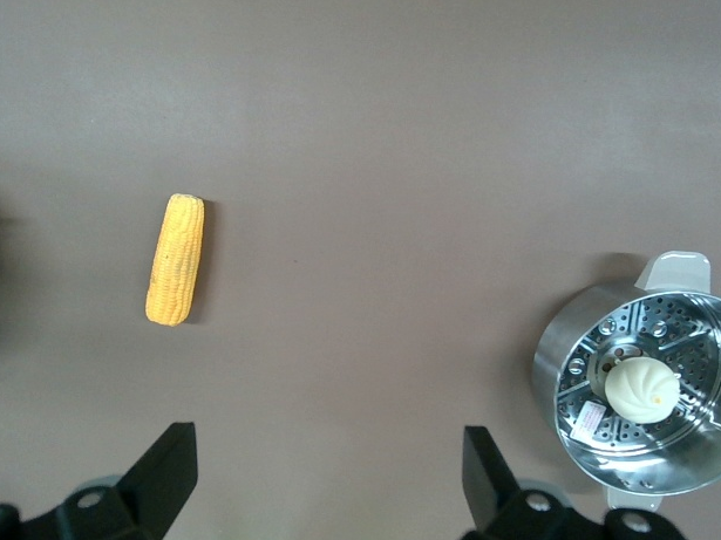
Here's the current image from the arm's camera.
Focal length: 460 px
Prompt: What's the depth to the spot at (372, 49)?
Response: Judging by eye, the spot at (372, 49) is 49.9 cm from the camera.

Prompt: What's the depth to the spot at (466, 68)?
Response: Judging by eye, the spot at (466, 68) is 49.9 cm from the camera.

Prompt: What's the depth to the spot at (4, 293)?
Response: Judging by eye, the spot at (4, 293) is 57.0 cm from the camera.

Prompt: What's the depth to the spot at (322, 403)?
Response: Judging by eye, the spot at (322, 403) is 58.2 cm from the camera.

